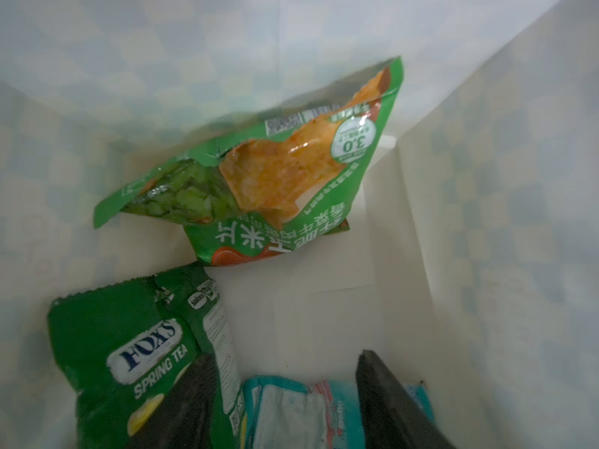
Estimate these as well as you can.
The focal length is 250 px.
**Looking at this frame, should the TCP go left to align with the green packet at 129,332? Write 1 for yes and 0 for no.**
1

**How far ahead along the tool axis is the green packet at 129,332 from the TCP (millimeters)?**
14 millimetres

